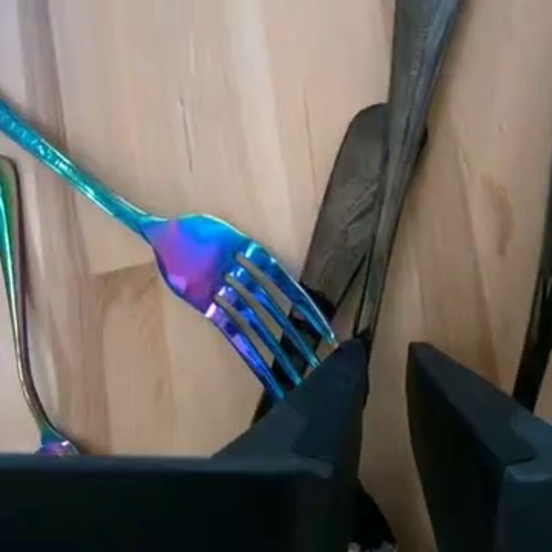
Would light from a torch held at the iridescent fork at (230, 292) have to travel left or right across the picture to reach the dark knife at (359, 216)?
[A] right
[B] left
[A] right
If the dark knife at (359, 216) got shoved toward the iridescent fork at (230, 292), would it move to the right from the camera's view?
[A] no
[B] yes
[A] no
